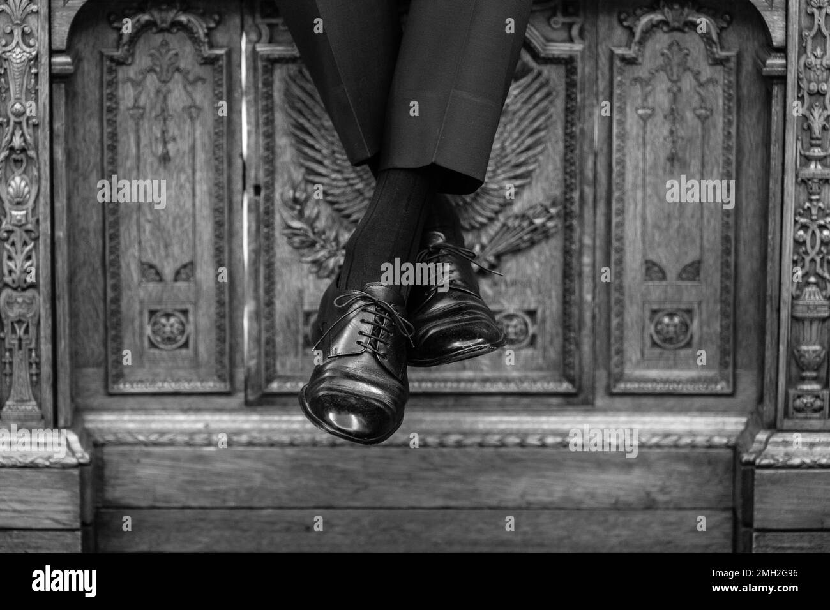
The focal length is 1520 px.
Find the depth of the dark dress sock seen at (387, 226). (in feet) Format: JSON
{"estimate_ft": 5.4}
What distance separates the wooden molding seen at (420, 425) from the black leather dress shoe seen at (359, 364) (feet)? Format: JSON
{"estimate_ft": 1.2}
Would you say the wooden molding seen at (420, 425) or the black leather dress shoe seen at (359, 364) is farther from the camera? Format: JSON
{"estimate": "wooden molding"}
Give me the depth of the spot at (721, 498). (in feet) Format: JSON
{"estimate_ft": 6.3}
